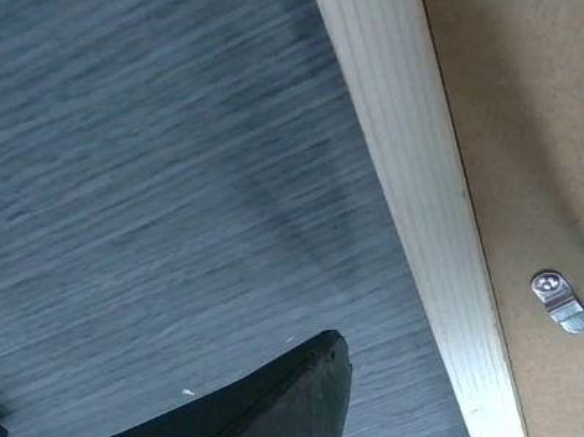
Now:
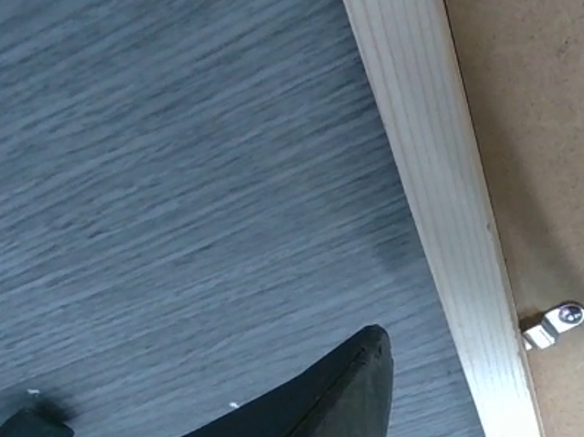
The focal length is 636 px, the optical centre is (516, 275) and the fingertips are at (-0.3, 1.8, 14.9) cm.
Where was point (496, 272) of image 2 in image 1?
[470, 241]
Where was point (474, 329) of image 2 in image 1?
[448, 300]
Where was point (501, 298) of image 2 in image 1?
[476, 266]
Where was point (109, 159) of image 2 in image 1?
[25, 129]
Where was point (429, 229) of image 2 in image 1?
[397, 198]
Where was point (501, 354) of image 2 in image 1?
[477, 325]
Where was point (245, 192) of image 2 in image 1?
[189, 164]
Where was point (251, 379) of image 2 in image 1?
[204, 364]
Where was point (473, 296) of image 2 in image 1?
[447, 266]
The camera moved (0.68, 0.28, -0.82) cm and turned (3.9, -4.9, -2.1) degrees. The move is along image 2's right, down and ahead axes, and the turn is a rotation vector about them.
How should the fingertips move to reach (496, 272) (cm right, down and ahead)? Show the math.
In image 1: (470, 241)
Lens distortion: small
Without the rotation = (470, 241) rotated by (-3.9, 4.9, 2.1) degrees = (525, 284)
Parallax in x = 525 - 496 = 29 px
Pixels from centre = 525 - 516 = 9 px
Depth = (focal length · move right - pixels from centre · move ahead) / parallax = (636 · 0.68 - 9 · (-0.82)) / 29 = (432.48 - (-7.38)) / 29 = 439.86 / 29 = 15.2 cm
Right of the camera = (x - centre x) · depth / focal length = (496 - 516) · 15.2 / 636 = -0.5 cm
Down from the camera = (y - centre y) · depth / focal length = (272 - 275) · 15.2 / 636 = -0.1 cm
Offset = (right, down, depth) - fingertips = (-0.5, -0.1, 15.2) - (-0.3, 1.8, 14.9) = (-0.2, -1.9, 0.3) cm
Is that point where the fingertips would close? no
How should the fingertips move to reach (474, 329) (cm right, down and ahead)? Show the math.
In image 1: (448, 300)
Lens distortion: small
Without the rotation = (448, 300) rotated by (-3.9, 4.9, 2.1) degrees = (501, 342)
Parallax in x = 501 - 474 = 27 px
Pixels from centre = 501 - 516 = -15 px
Depth = (focal length · move right - pixels from centre · move ahead) / parallax = (636 · 0.68 - (-15) · (-0.82)) / 27 = (432.48 - 12.3) / 27 = 420.18 / 27 = 15.6 cm
Right of the camera = (x - centre x) · depth / focal length = (474 - 516) · 15.6 / 636 = -1.0 cm
Down from the camera = (y - centre y) · depth / focal length = (329 - 275) · 15.6 / 636 = 1.3 cm
Offset = (right, down, depth) - fingertips = (-1.0, 1.3, 15.6) - (-0.3, 1.8, 14.9) = (-0.7, -0.5, 0.7) cm
Is that point where the fingertips would close? maybe
